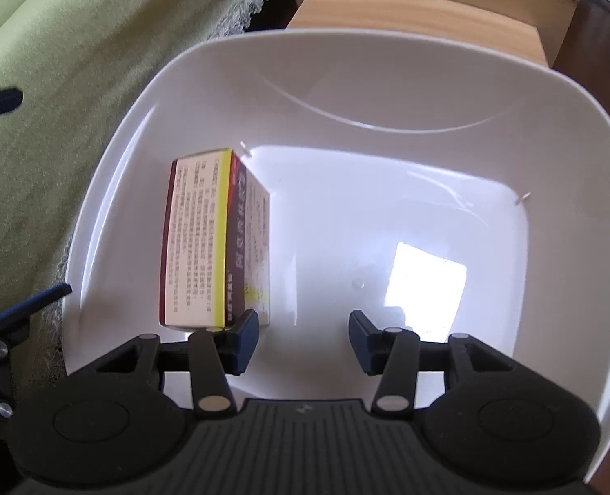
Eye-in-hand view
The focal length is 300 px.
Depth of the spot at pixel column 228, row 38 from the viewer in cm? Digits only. 15.0
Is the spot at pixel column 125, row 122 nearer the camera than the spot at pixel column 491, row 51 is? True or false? False
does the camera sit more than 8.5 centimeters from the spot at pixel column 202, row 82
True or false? True
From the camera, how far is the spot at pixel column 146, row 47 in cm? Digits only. 29.4
